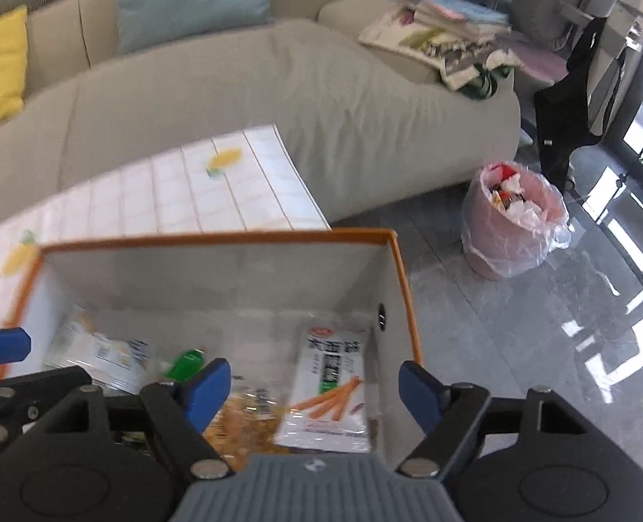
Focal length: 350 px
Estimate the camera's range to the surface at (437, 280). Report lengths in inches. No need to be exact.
33 in.
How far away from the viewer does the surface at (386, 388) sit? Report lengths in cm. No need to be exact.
24 cm.
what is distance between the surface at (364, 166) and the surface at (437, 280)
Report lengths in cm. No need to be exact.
34 cm.
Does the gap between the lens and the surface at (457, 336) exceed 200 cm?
No.
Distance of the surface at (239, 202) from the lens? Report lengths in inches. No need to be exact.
16 in.
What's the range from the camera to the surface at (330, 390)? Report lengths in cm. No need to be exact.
25 cm.
